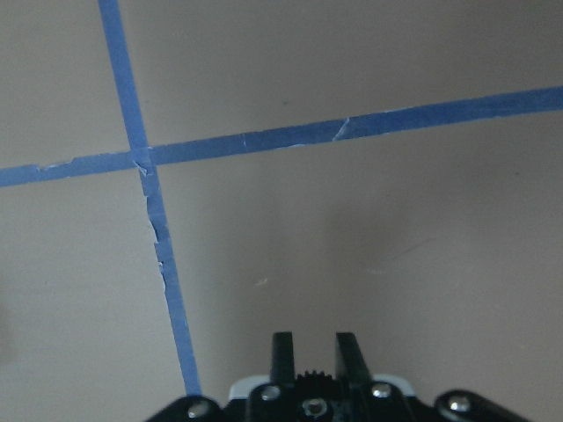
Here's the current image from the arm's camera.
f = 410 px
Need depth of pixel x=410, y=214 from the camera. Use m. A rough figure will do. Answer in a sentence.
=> From the viewpoint of this photo, pixel x=410, y=214 is 0.20 m away.
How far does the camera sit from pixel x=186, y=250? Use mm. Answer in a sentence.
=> The estimated depth of pixel x=186, y=250 from the camera is 221 mm.
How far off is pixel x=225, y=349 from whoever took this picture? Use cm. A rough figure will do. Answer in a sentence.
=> Relative to the camera, pixel x=225, y=349 sits at a depth of 23 cm.
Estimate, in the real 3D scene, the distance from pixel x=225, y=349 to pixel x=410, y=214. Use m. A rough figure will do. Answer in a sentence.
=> The distance of pixel x=225, y=349 from pixel x=410, y=214 is about 0.13 m.
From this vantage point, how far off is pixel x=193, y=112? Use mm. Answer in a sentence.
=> The distance between the lens and pixel x=193, y=112 is 203 mm.
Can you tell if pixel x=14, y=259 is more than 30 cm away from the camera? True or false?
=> False
